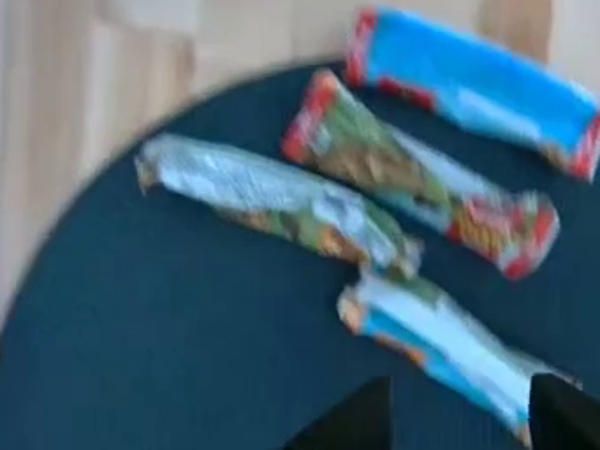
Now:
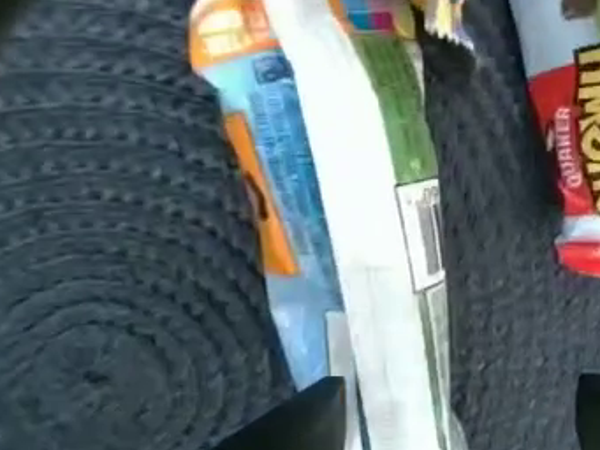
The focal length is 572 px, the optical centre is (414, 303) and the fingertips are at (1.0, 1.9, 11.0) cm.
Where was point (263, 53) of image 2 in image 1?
[369, 313]
